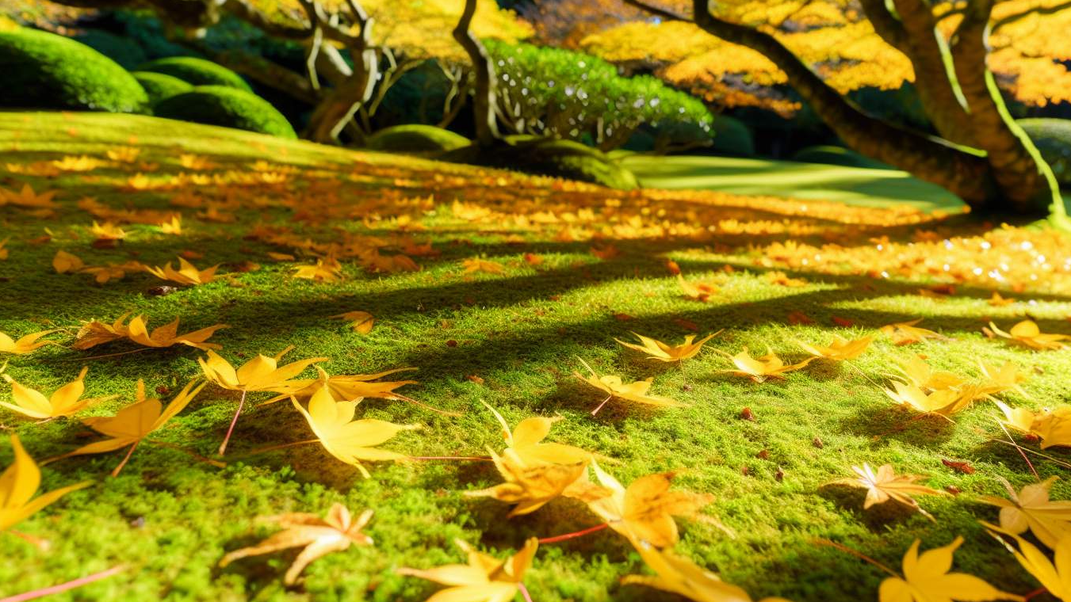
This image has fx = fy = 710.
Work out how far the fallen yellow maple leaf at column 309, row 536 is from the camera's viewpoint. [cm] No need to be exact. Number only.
22
